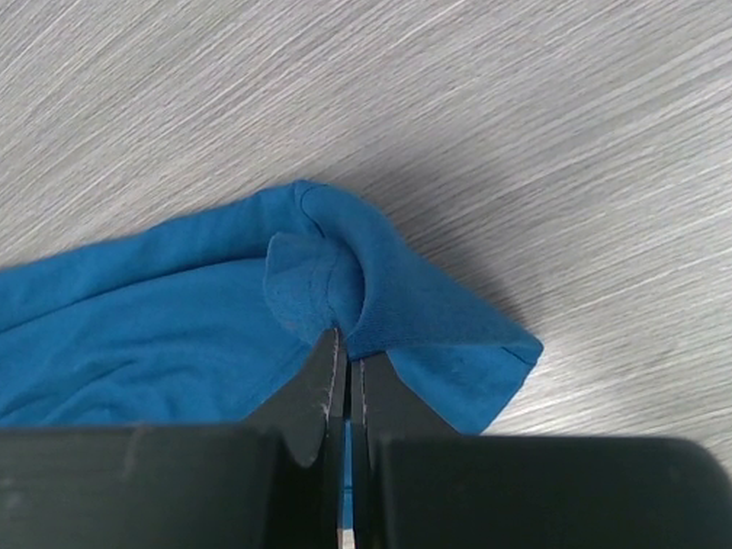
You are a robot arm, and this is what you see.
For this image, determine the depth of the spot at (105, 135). approx. 34.9 centimeters
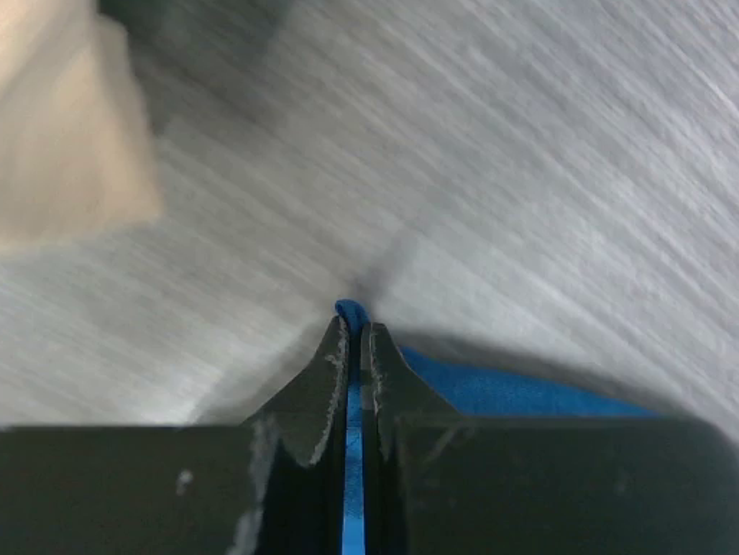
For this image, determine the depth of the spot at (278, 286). approx. 15.3 centimeters
